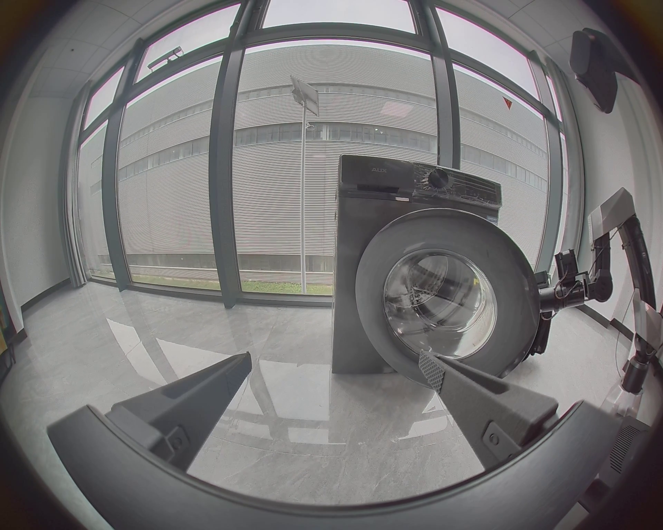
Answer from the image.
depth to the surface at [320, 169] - 104.0 centimetres
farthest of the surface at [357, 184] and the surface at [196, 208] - the surface at [196, 208]
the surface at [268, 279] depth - 127.1 centimetres
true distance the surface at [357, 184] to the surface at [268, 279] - 102.4 centimetres
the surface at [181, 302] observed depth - 118.4 centimetres
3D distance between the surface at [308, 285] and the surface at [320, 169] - 78.6 centimetres
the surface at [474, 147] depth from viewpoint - 89.8 centimetres
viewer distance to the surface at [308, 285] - 128.0 centimetres
